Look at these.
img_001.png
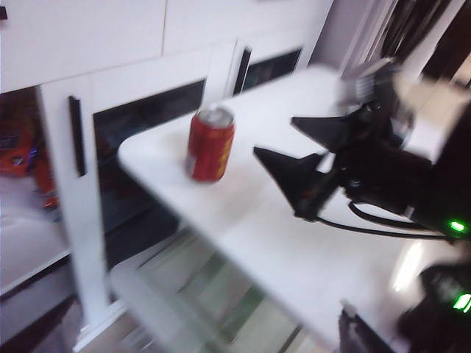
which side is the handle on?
Left.
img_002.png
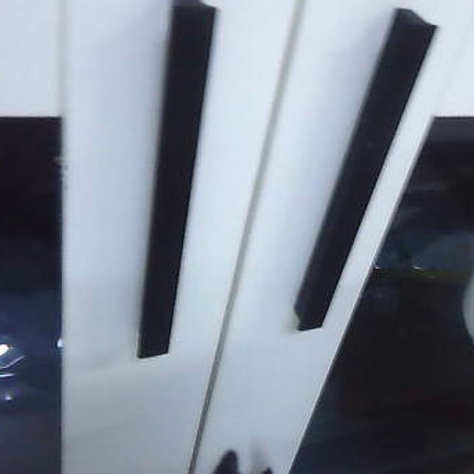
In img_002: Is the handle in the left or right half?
Right.
